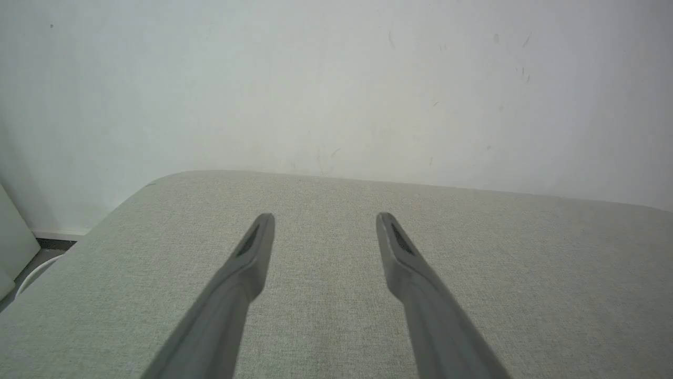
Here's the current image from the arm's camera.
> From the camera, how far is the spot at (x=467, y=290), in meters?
0.244
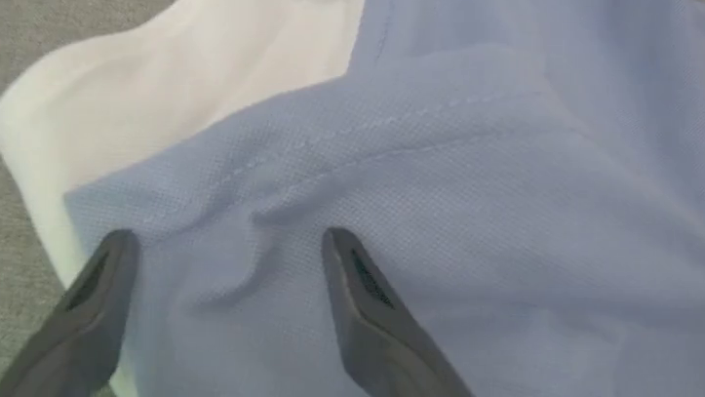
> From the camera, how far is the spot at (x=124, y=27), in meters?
0.135
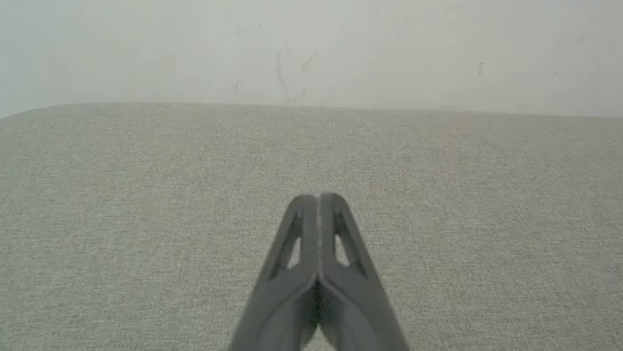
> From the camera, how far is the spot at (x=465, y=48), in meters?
0.573
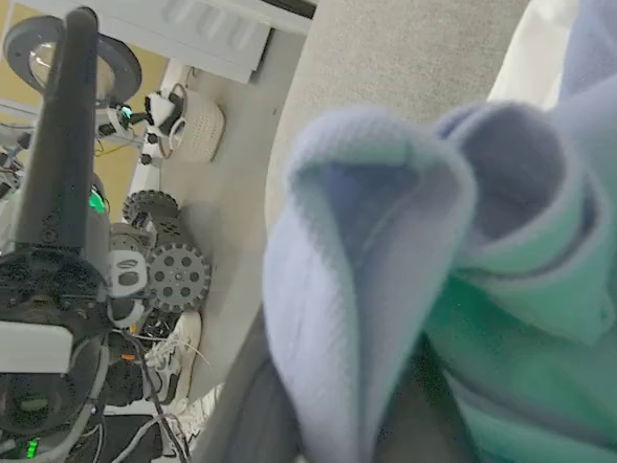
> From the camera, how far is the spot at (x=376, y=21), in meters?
0.293
